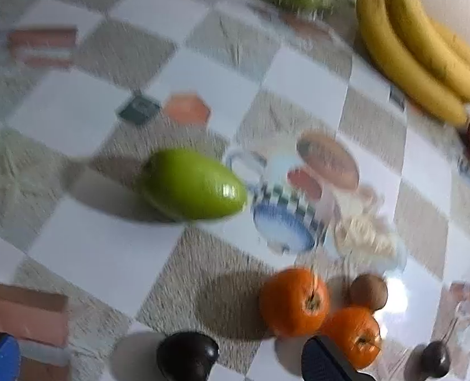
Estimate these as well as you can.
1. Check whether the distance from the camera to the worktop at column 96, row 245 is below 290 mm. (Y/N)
Y
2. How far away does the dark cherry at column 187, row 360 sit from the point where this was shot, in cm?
Close to 13.7 cm.
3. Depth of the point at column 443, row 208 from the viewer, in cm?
26.7 cm from the camera.
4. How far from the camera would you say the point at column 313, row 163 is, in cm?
Close to 23.4 cm.
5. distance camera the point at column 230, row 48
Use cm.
Depth: 25.7 cm.
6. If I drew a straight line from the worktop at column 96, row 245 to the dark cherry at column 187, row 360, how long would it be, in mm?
approx 77 mm
